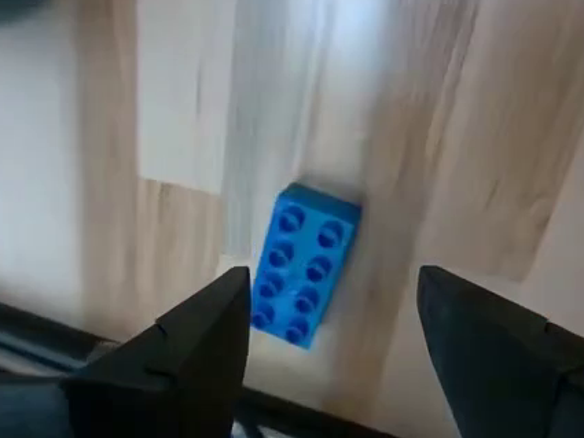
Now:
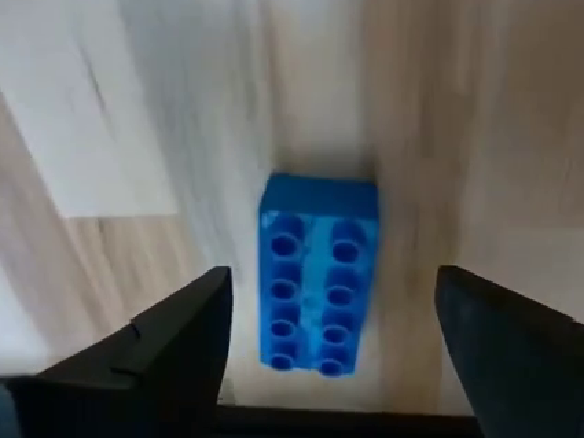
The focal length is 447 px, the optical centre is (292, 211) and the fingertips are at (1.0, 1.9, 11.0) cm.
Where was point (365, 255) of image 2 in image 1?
[339, 245]
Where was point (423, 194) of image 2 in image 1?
[392, 223]
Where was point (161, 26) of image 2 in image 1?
[256, 65]
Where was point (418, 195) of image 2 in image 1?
[388, 223]
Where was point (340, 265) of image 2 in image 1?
[321, 251]
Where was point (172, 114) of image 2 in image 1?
[241, 122]
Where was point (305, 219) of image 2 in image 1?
[307, 211]
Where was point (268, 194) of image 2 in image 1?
[287, 191]
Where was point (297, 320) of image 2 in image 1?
[280, 288]
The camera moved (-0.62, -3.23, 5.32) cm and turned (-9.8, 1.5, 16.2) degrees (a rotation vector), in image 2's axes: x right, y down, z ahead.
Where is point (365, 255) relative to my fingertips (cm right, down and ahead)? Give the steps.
Match in image 1: (339, 245)
Lens distortion: small
With the camera's turn undone = (339, 245) rotated by (9.8, -1.5, -16.2) degrees = (324, 156)
Shift in y = 156 − 255 = -99 px
Pixels from centre = 156 − 211 = -55 px
Depth = (focal length × move down − pixels from centre × move ahead) ÷ shift = (447 × (-3.23) − (-55) × 5.32) ÷ (-99) = (-1443.81 − (-292.6)) ÷ (-99) = -1151.21 ÷ (-99) = 11.6 cm
Right of the camera = (x − centre x) × depth ÷ focal length = (365 − 292) × 11.6 ÷ 447 = 1.9 cm
Down from the camera = (y − centre y) × depth ÷ focal length = (255 − 211) × 11.6 ÷ 447 = 1.1 cm
From the fingertips = (right, down, depth) − fingertips = (1.9, 1.1, 11.6) − (1.0, 1.9, 11.0) = (0.9, -0.8, 0.6) cm
Would the fingertips close on that exact spot? maybe
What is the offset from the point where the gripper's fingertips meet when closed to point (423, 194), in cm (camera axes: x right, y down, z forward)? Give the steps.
Match in image 1: (392, 223)
Lens distortion: small
With the camera's turn undone = (392, 223) rotated by (9.8, -1.5, -16.2) degrees = (370, 120)
Shift in y = 120 − 194 = -74 px
Pixels from centre = 120 − 211 = -91 px
Depth = (focal length × move down − pixels from centre × move ahead) ÷ shift = (447 × (-3.23) − (-91) × 5.32) ÷ (-74) = (-1443.81 − (-484.12)) ÷ (-74) = -959.69 ÷ (-74) = 13.0 cm
Right of the camera = (x − centre x) × depth ÷ focal length = (423 − 292) × 13.0 ÷ 447 = 3.8 cm
Down from the camera = (y − centre y) × depth ÷ focal length = (194 − 211) × 13.0 ÷ 447 = -0.5 cm
From the fingertips = (right, down, depth) − fingertips = (3.8, -0.5, 13.0) − (1.0, 1.9, 11.0) = (2.8, -2.4, 2.0) cm
Would the fingertips close on that exact spot? no
